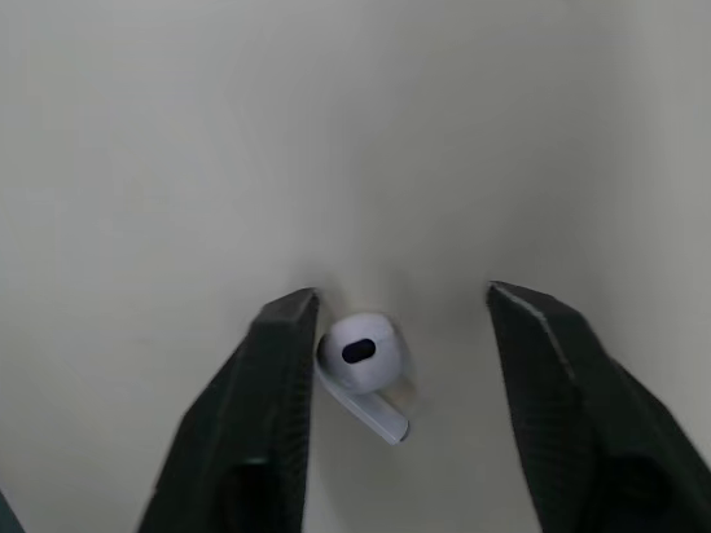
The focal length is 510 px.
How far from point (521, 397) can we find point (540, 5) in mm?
69

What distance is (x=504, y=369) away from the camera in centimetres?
9.0

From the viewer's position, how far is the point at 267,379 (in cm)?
6.9

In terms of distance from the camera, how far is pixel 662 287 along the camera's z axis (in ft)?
0.344

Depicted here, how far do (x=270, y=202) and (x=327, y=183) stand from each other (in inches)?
0.48

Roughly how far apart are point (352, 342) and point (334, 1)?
6.5cm

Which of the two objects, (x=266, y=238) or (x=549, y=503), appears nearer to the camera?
(x=549, y=503)

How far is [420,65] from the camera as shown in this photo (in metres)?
0.091

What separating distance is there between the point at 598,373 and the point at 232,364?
0.166 feet

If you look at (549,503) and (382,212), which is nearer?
(549,503)

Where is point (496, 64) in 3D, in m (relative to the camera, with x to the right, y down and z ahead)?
(0.026, -0.038, 0.091)

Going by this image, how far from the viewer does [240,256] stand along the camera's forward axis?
0.104m

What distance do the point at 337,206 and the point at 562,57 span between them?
5.1 centimetres

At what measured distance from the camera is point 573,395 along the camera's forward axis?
2.58 inches

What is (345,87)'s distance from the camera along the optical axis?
3.66 inches

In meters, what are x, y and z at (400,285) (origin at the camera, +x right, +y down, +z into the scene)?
(0.009, 0.004, 0.105)

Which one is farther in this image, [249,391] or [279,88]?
[279,88]

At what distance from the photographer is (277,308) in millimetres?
84

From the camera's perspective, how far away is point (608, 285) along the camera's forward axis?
104mm

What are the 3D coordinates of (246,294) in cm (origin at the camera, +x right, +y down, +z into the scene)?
(-2.3, 0.6, 10.6)

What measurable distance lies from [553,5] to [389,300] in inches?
2.51
